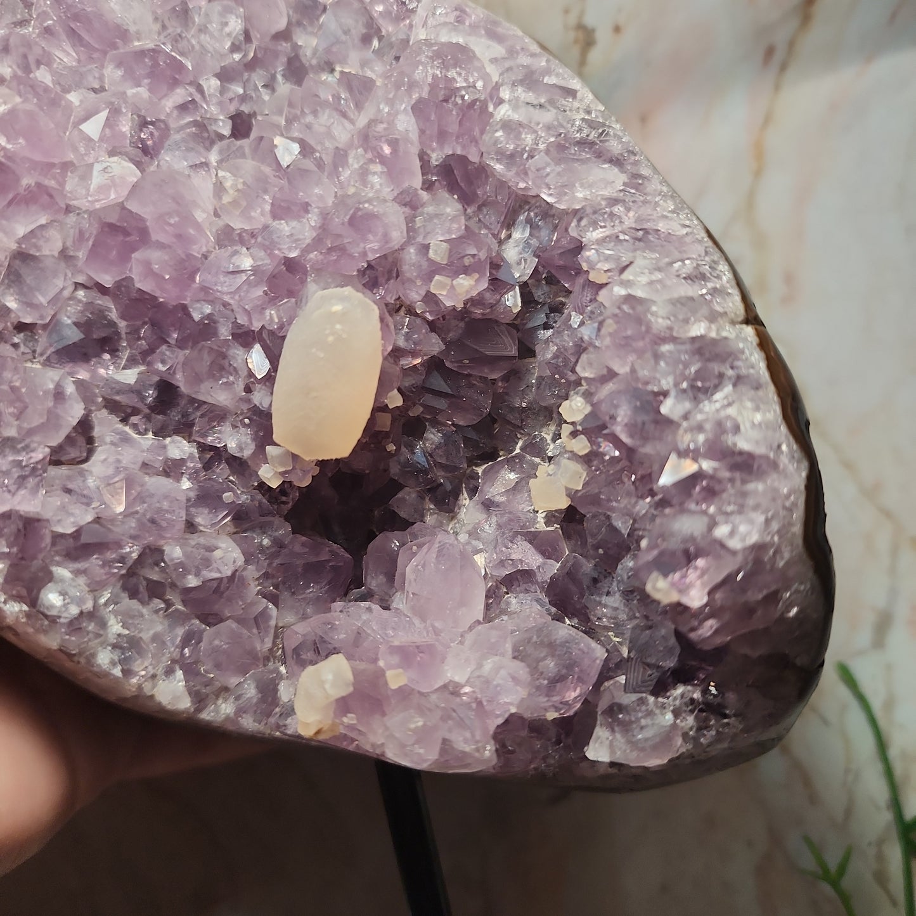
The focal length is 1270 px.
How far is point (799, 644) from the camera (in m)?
0.207
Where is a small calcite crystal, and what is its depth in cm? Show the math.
Pixel: (328, 374)
Opposite edges: (306, 459), (348, 287)
Apparent span = √((348 - 306)² + (459 - 287)²) = 177 px
Real span ≈ 2.8 cm
Distance = focal length · real span / apparent span = 1270 · 2.8 / 177 = 20.1 cm
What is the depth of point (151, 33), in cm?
23.0
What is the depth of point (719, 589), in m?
0.197
